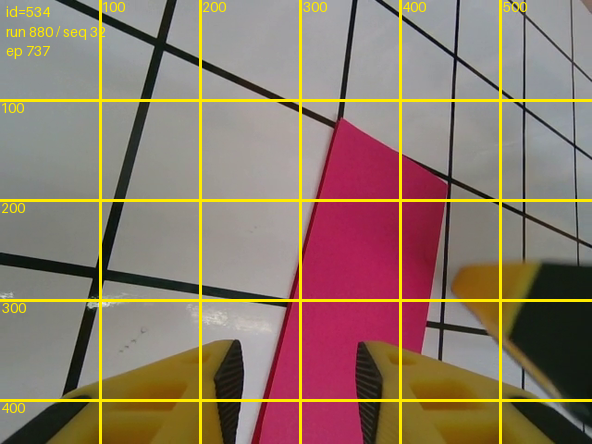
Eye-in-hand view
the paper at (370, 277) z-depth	8.1 inches
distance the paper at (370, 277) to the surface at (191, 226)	4.1 inches
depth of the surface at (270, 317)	6.7 inches
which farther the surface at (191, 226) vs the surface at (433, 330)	the surface at (433, 330)
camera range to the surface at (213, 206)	6.4 inches
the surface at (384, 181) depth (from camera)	8.7 inches
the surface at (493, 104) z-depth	11.8 inches
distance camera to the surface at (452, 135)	10.4 inches
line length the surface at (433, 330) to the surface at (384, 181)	3.9 inches
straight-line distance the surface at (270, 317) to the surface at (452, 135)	7.5 inches
